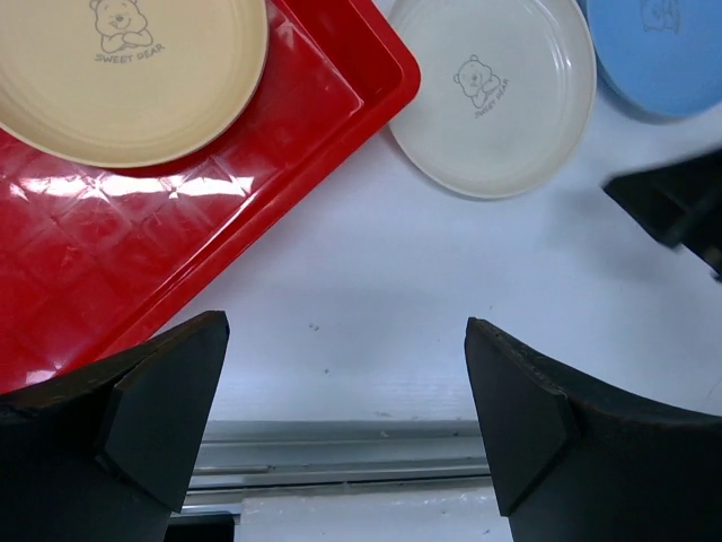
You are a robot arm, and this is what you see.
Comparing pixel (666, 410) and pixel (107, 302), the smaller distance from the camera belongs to pixel (666, 410).
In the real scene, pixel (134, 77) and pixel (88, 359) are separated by 0.21 metres, point to point.
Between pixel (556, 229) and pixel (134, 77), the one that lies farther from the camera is pixel (556, 229).
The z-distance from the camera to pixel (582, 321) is 0.43 metres.
